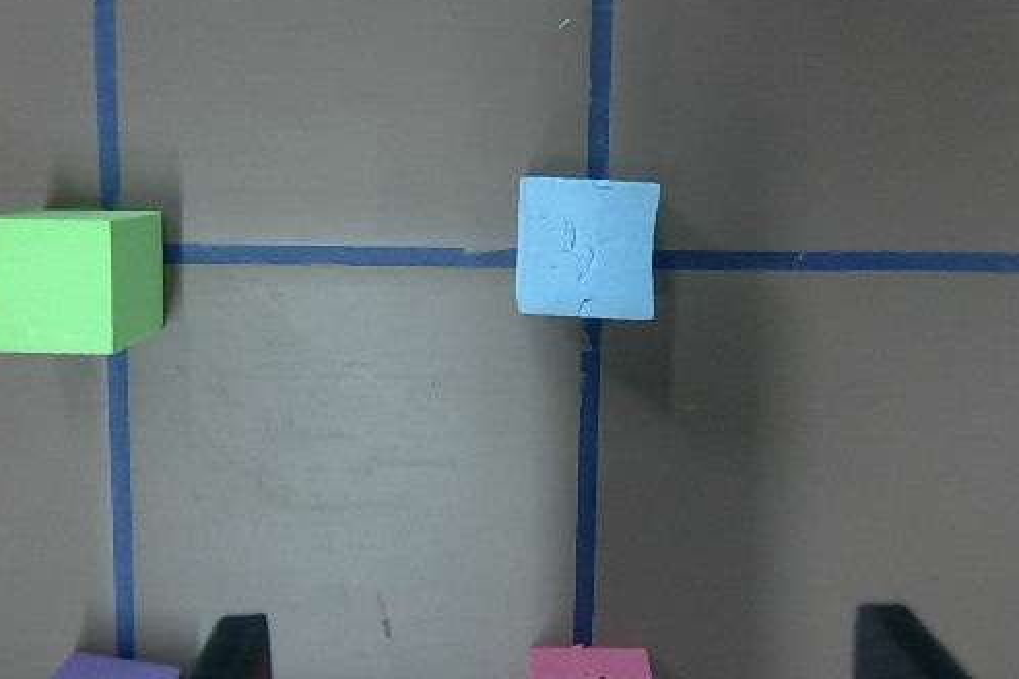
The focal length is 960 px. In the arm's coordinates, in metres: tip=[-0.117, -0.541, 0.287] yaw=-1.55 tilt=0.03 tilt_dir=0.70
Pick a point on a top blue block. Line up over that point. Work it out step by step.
Top blue block: at (584, 230)
Spot straight below the gripper: (524, 344)
Gap right in the picture: about 0.026 m
Gap up in the picture: about 0.058 m
Picture right, in the arm's axes = (cos(yaw), sin(yaw)) = (cos(-1.55), sin(-1.55)) = (0.021, -1.000)
Picture up, in the arm's axes = (-sin(yaw), cos(yaw)) = (1.000, 0.021)
Move = gap right * picture right + gap up * picture up = 0.026 * (0.021, -1.000) + 0.058 * (1.000, 0.021) = (0.059, -0.025) m
New position = tip + move = (-0.117, -0.541) + (0.059, -0.025) = (-0.058, -0.566) m
Distance to move = sqrt(0.059^2 + (-0.025)^2) = 0.064 m
Lined up already (within 0.02 m)? 0.064 >= 0.02, so no
